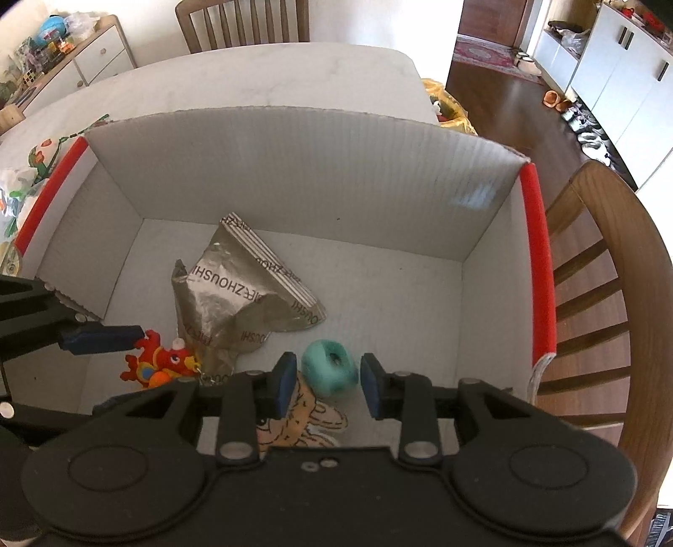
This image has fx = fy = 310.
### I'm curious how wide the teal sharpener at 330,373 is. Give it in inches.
Approx. 1.2 inches

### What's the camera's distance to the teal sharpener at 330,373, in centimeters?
Approx. 17.0 centimeters

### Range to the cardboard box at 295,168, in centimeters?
Approx. 16.9 centimeters

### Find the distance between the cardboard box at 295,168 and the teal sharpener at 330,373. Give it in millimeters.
Approx. 117 millimeters

